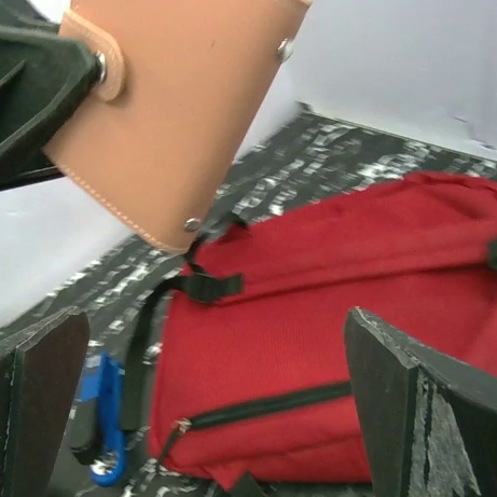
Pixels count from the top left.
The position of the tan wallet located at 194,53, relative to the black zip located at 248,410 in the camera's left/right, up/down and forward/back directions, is 2.3 cm left, 19.8 cm up and 26.1 cm back.
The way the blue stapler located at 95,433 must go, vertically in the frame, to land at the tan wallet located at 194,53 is up.
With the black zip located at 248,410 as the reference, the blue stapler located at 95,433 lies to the left in the picture.
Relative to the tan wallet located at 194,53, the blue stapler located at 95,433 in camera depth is farther.
